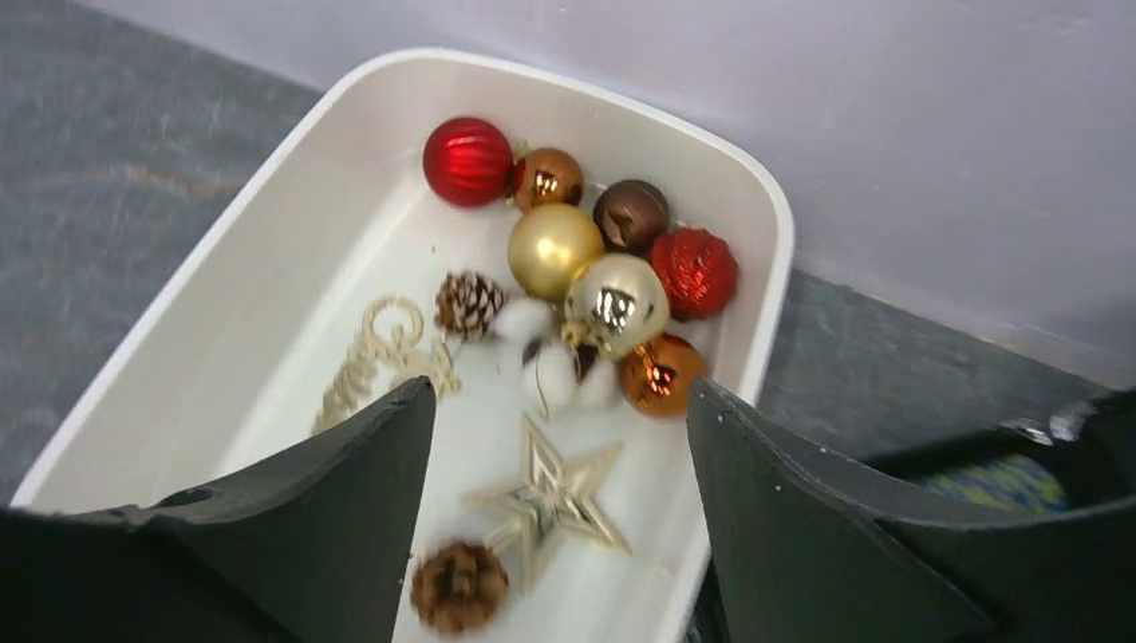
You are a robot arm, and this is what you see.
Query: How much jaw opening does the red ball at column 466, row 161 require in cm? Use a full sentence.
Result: Side to side, the width of the red ball at column 466, row 161 is about 5.5 centimetres.
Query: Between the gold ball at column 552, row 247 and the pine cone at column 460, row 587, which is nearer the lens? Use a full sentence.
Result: Of the pine cone at column 460, row 587 and the gold ball at column 552, row 247, the camera is closer to the pine cone.
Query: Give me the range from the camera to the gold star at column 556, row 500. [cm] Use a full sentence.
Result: The distance between the lens and the gold star at column 556, row 500 is 31.3 centimetres.
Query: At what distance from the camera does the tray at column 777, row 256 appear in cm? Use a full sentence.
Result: The picture puts the tray at column 777, row 256 at a depth of 29.2 centimetres.
